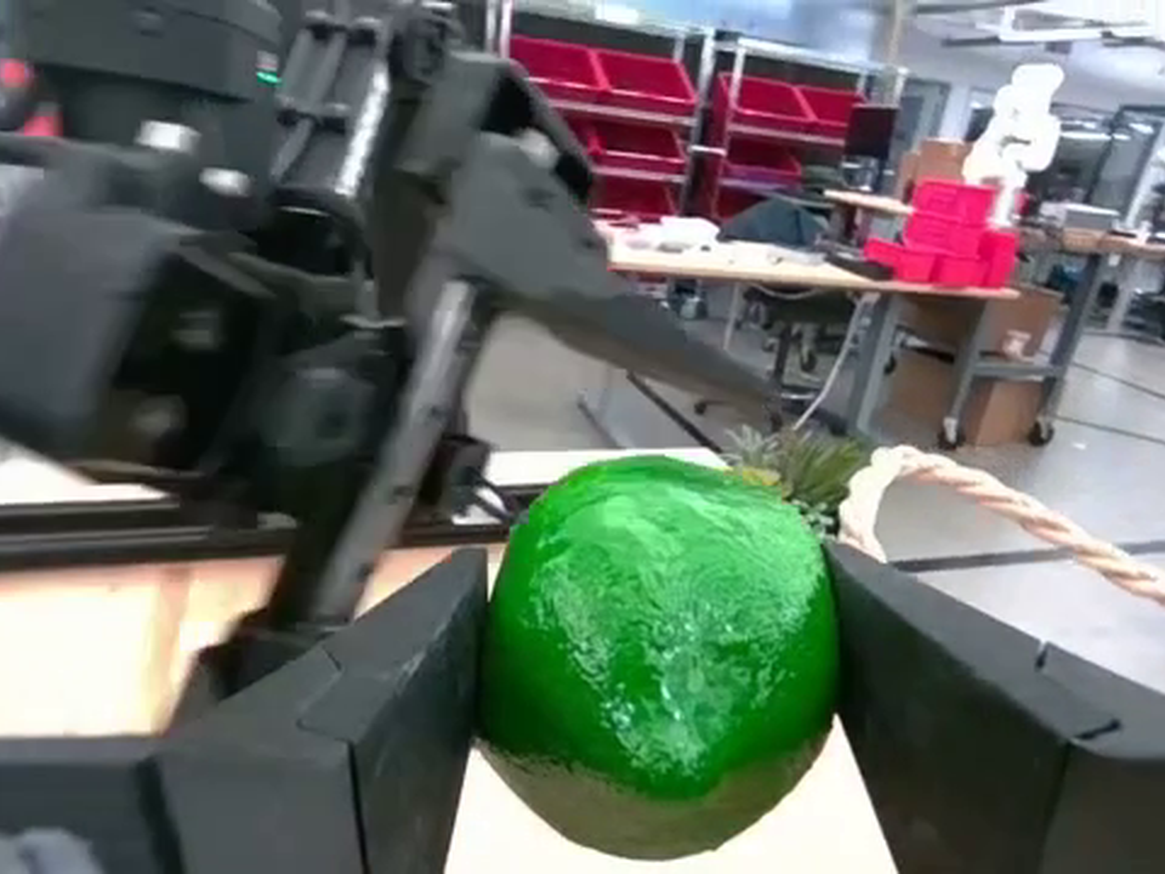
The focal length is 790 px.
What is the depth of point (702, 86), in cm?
415.2
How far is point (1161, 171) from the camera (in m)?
4.831
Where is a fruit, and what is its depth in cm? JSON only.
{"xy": [661, 622], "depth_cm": 8.4}
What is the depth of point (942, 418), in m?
3.283
